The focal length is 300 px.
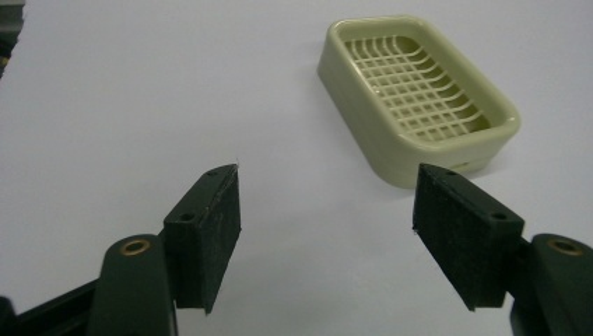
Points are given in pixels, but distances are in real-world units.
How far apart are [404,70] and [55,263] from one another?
22.7 cm

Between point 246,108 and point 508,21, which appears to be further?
point 508,21

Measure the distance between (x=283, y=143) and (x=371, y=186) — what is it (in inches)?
2.28

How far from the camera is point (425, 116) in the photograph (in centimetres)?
18.8

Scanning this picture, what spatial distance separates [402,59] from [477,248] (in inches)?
7.19

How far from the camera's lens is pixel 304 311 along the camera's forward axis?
0.132 meters

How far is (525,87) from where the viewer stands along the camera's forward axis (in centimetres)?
24.5

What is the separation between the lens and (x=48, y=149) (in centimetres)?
16.5

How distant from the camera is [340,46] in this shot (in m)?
0.194

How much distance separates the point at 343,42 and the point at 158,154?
145 millimetres

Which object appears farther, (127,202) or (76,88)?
(76,88)

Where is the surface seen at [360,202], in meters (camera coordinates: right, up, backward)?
(0.035, -0.019, -0.166)

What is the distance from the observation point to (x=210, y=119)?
189 mm

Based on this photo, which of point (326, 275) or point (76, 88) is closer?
point (326, 275)

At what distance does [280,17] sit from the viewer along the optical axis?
10.50 inches

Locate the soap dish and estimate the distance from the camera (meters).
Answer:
(420, 98), 0.199 meters

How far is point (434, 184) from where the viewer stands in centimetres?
8.9

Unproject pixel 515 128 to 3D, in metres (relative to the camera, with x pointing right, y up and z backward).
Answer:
(0.122, 0.022, -0.168)
